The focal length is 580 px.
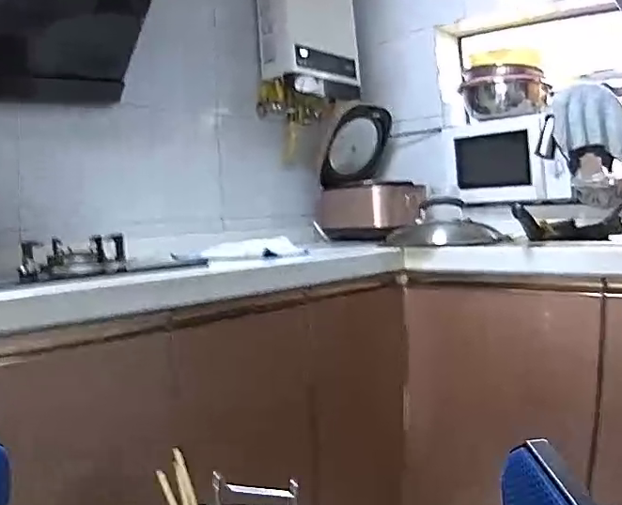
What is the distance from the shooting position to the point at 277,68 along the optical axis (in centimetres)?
166.0

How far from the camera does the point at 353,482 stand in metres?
1.155

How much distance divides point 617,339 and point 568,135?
0.543m

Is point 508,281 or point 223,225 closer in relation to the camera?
point 508,281

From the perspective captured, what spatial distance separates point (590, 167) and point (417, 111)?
2.242 feet

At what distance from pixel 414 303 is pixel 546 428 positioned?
39.4cm

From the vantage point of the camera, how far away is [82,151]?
51.04 inches

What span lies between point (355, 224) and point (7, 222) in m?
0.955

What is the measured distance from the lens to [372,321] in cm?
118.5

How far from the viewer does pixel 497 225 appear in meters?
1.648

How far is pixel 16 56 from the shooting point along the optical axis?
1059 millimetres

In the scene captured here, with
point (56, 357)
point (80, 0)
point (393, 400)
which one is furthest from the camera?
point (393, 400)

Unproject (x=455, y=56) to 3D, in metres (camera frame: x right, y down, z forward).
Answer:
(0.491, -0.654, 1.826)

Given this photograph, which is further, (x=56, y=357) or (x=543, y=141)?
(x=543, y=141)

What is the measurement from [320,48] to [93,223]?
883mm

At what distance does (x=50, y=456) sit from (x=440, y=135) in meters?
1.498

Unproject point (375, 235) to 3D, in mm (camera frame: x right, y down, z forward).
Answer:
(186, -50, 1664)

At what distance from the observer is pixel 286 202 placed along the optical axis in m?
1.793

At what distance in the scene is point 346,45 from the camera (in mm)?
1804

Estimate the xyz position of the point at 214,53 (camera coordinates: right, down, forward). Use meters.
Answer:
(-0.271, -0.579, 1.599)

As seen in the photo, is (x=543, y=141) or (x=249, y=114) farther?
(x=249, y=114)

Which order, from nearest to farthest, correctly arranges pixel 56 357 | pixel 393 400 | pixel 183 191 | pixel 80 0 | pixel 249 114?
pixel 56 357 < pixel 80 0 < pixel 393 400 < pixel 183 191 < pixel 249 114

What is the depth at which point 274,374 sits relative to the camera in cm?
97.9
